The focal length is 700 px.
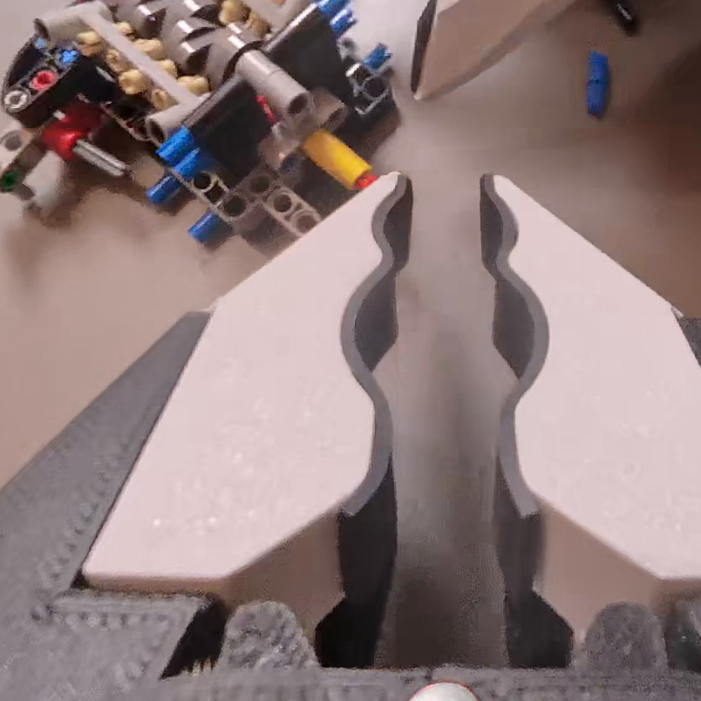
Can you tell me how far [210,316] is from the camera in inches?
3.90

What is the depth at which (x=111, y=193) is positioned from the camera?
0.20 metres

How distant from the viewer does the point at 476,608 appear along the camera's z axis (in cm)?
15.7

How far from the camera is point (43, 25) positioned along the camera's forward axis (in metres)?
0.17

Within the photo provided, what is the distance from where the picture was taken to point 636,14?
0.562 feet

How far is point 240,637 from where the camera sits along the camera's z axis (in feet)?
0.21
